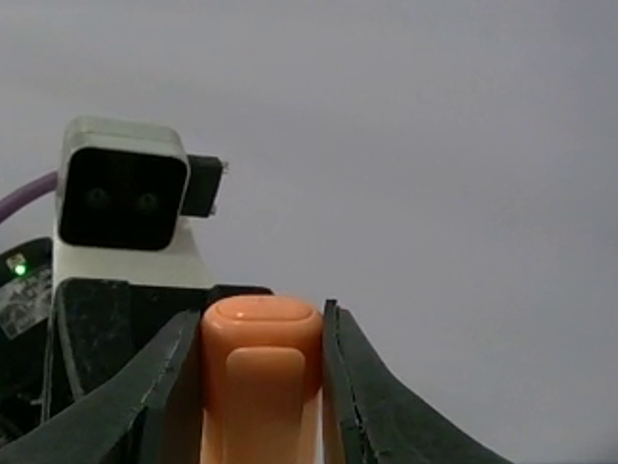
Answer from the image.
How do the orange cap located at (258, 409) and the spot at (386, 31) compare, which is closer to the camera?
The orange cap located at (258, 409).
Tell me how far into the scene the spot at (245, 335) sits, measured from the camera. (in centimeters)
13.2 cm.
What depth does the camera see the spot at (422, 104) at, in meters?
0.699 m.
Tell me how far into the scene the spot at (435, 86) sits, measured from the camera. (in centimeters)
69.7 cm.
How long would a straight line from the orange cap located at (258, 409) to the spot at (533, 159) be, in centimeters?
61.9 cm.
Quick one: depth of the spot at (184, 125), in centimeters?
70.6 cm.
